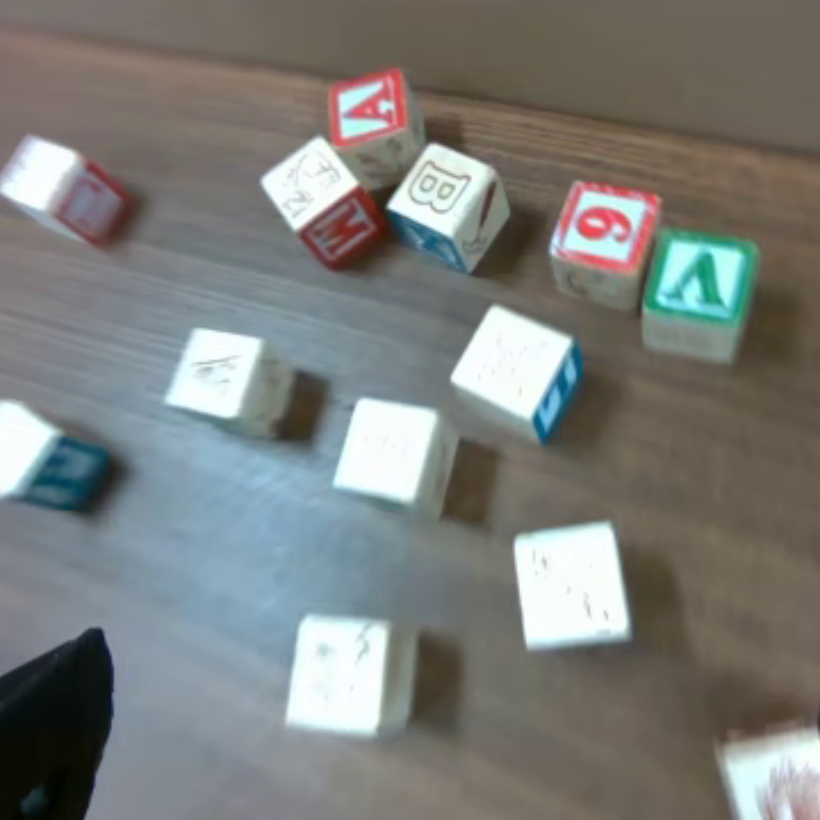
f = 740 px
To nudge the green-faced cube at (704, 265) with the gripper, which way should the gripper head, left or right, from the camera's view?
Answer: Right
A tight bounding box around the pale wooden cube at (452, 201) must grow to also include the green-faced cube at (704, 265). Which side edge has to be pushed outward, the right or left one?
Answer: Right
